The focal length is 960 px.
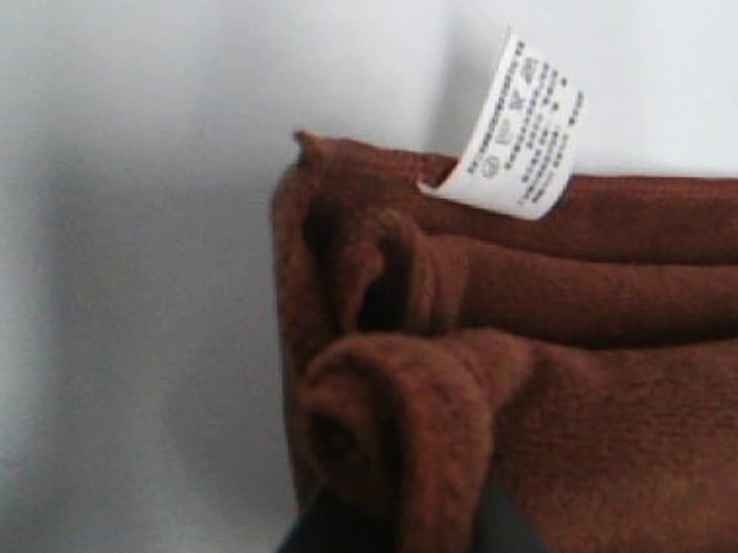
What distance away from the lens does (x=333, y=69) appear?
7.24 inches

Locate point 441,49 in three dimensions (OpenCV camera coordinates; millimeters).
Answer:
(14, -45, 191)

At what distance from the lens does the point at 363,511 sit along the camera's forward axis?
99 millimetres

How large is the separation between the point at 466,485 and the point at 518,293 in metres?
0.087

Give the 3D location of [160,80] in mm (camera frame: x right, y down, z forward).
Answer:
(-37, -35, 173)

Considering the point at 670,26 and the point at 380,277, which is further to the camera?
the point at 670,26

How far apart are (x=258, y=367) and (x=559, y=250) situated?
0.217 ft

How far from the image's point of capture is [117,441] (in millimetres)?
170

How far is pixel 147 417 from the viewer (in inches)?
6.74

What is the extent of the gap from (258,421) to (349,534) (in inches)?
3.40

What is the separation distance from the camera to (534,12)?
7.81 inches

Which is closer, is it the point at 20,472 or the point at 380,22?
the point at 20,472

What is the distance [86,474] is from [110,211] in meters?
0.045

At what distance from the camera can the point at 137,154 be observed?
0.563 feet

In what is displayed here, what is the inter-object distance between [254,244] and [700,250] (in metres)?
0.097

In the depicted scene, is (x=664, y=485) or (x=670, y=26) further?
(x=670, y=26)

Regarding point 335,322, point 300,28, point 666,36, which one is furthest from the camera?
point 666,36

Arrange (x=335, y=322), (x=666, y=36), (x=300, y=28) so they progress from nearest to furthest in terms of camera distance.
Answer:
1. (x=335, y=322)
2. (x=300, y=28)
3. (x=666, y=36)

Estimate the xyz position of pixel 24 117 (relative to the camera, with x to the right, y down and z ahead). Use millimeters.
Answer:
(-58, -27, 166)

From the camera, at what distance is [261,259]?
7.04 inches

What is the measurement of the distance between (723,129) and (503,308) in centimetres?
7.3

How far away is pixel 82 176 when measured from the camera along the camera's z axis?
0.169 m

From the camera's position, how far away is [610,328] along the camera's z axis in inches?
7.46
